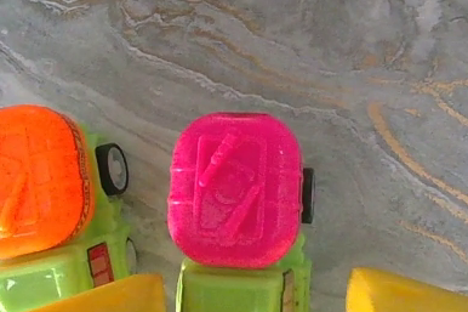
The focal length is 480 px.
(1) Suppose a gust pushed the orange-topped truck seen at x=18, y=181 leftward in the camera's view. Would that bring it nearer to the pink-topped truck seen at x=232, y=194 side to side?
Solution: no
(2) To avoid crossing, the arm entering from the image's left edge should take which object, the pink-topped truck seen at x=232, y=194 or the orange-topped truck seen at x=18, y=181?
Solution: the orange-topped truck
